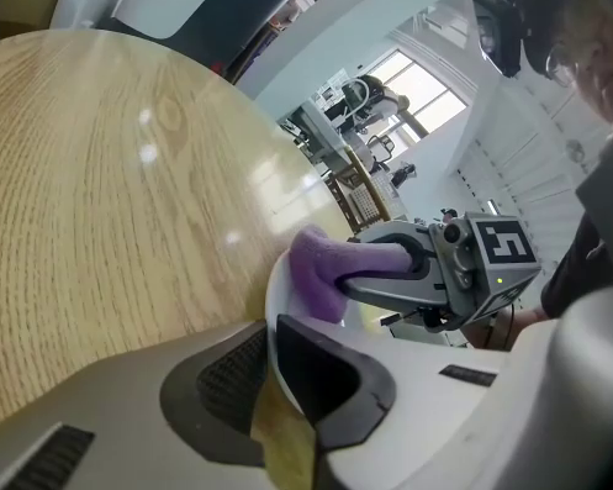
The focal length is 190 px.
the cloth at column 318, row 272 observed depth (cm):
15.1
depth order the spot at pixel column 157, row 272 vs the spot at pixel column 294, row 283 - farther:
spot at pixel column 294, row 283
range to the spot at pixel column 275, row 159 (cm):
26.3
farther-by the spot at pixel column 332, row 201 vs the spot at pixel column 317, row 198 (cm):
6.0
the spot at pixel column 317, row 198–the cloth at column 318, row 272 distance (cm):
20.7
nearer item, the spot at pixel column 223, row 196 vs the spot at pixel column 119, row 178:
spot at pixel column 119, row 178
